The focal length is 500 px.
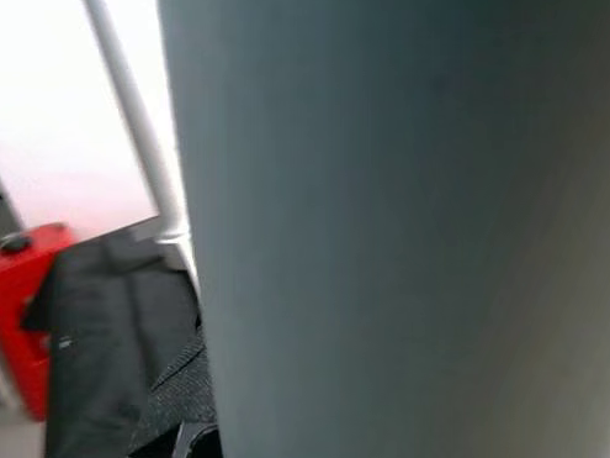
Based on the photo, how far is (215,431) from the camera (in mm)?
66

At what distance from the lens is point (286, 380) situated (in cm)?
5.3

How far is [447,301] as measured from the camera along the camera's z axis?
0.044m

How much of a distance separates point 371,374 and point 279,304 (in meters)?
0.011

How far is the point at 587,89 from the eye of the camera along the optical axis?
3.7 centimetres

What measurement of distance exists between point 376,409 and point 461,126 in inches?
1.18

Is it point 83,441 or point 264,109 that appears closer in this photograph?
point 264,109

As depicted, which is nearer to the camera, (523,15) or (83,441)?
(523,15)

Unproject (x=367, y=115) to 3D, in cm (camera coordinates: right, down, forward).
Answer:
(0.5, -0.9, 3.9)

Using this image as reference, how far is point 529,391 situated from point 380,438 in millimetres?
16

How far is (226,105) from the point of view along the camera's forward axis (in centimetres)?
4.4

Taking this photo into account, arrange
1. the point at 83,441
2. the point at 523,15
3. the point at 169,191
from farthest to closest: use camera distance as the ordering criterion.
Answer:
the point at 169,191 → the point at 83,441 → the point at 523,15

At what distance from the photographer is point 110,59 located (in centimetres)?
48.5

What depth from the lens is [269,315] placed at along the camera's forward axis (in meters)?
0.050

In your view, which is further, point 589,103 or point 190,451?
point 190,451

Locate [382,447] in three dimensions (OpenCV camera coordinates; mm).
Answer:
(8, 24, 54)

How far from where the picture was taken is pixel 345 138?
4.0 centimetres

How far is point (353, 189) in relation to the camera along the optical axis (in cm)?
4.2

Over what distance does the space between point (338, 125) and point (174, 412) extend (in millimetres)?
49

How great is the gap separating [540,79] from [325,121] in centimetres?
1.6

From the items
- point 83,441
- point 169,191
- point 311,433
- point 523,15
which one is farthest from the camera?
point 169,191

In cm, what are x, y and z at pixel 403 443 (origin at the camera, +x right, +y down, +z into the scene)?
(1.1, 2.3, 5.3)
